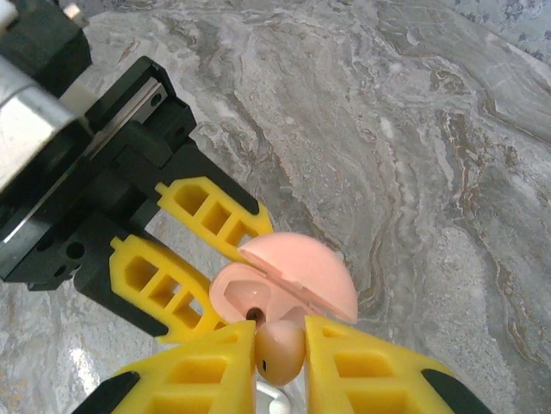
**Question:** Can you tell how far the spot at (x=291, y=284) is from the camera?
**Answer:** about 11.5 centimeters

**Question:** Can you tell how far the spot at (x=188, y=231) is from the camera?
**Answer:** about 32.9 centimeters

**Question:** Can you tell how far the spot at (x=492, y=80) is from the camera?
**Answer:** about 43.2 centimeters

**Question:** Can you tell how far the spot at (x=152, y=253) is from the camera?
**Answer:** about 12.1 centimeters

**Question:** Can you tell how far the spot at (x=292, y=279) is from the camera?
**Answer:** about 11.0 centimeters

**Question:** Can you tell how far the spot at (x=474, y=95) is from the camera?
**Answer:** about 41.9 centimeters

